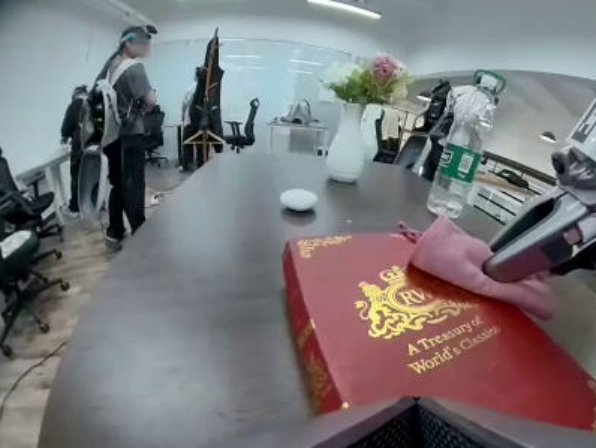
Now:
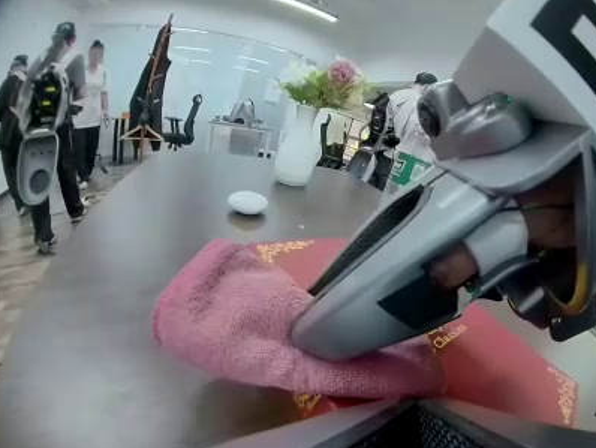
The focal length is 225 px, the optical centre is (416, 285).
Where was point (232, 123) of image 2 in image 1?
[290, 124]
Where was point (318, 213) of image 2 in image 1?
[367, 208]
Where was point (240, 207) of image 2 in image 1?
[291, 204]
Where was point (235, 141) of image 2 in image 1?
[295, 140]
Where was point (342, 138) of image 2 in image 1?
[396, 132]
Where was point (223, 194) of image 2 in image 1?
[278, 191]
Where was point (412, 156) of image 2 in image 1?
[459, 146]
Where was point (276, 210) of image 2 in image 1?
[326, 206]
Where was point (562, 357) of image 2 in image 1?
out of view
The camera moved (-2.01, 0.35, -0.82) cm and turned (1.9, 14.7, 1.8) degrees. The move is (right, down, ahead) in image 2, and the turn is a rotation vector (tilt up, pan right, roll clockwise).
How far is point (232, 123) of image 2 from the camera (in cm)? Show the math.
Match in image 1: (290, 124)
Lens distortion: too large to triangulate
Estimated depth: about 236.8 cm
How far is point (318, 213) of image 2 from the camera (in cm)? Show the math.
Match in image 1: (367, 208)
Lens distortion: too large to triangulate
Estimated depth: about 42.0 cm
